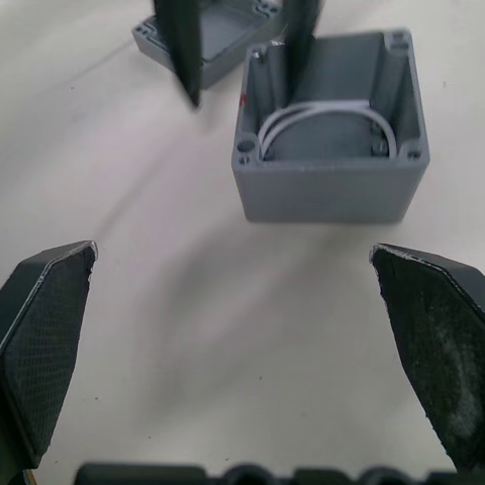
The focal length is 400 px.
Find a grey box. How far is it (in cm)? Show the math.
Location: (324, 172)
Endpoints: (235, 141), (423, 124)
Size in pixels = √((423 − 235)² + (141 − 124)²) = 189 px
True size ≈ 6.7 cm
Depth = focal length × true size / size in pixels = 400 × 6.7 / 189 = 14.2 cm
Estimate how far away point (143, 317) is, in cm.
17.2
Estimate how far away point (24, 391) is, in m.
0.064
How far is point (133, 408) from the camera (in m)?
0.153
